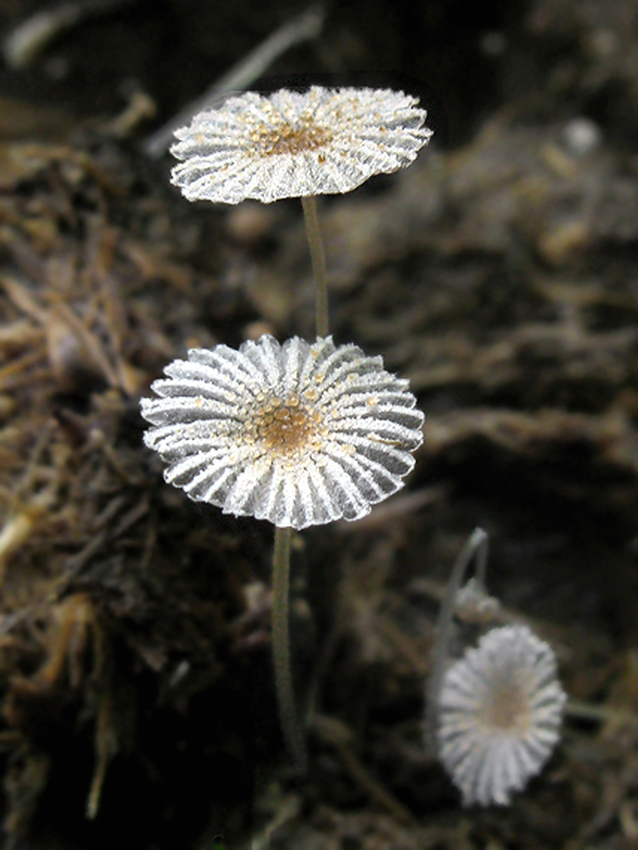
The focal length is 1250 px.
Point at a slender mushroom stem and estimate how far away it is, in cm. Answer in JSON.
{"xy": [283, 647], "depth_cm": 8.8}
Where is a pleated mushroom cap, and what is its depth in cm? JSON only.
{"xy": [285, 428], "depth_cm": 7.5}
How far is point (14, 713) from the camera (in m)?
0.089
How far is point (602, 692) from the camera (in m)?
0.111
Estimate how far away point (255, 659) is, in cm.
9.3
